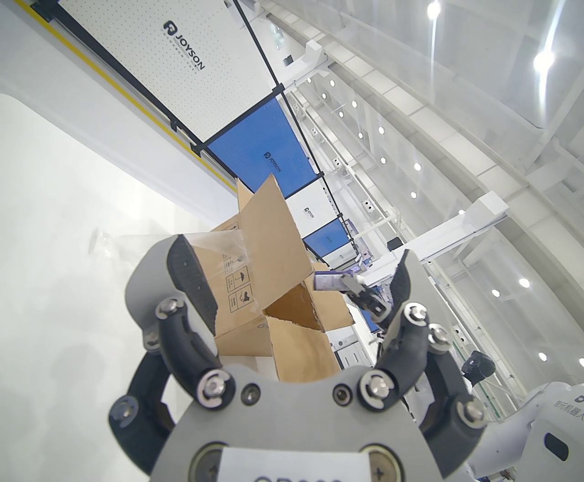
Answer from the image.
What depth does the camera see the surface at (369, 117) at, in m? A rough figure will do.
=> The distance between the lens and the surface at (369, 117) is 9.8 metres.
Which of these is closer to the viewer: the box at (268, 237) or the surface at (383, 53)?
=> Between the box at (268, 237) and the surface at (383, 53), the one more in the foreground is the box at (268, 237).
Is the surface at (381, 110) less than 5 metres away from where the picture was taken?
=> No.
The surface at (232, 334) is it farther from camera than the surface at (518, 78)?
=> No.
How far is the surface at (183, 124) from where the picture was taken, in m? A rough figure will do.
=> The distance between the lens and the surface at (183, 124) is 2.2 metres.
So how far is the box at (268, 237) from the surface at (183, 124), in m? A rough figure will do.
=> The vector from the box at (268, 237) to the surface at (183, 124) has a length of 2.4 metres.
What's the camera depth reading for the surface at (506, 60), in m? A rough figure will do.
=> Relative to the camera, the surface at (506, 60) sits at a depth of 5.4 metres.
